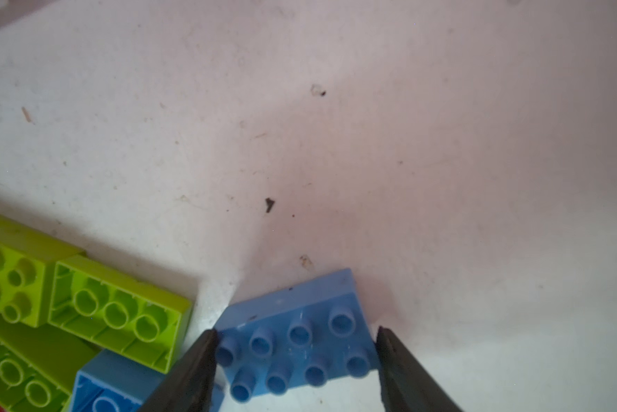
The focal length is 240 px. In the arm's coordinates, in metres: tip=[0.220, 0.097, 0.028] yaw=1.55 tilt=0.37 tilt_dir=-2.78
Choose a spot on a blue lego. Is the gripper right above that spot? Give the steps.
Blue lego: pixel (297, 327)
Spot straight below the gripper: (290, 342)
Error right in the image ≈ 0.004 m
Error up in the image ≈ 0.010 m
Image right, in the arm's axes = (cos(yaw), sin(yaw)) = (cos(1.55), sin(1.55)) = (0.021, 1.000)
Image up, in the arm's axes = (-sin(yaw), cos(yaw)) = (-1.000, 0.021)
Move = error right · image right + error up · image up = 0.004 · (0.021, 1.000) + 0.010 · (-1.000, 0.021) = (-0.010, 0.004) m
Goal = tip + move = (0.220, 0.097) + (-0.010, 0.004) = (0.210, 0.101) m
Distance to move = √((-0.010)² + 0.004²) = 0.011 m
Lined up (within 0.02 m)? 0.011 < 0.02, so yes
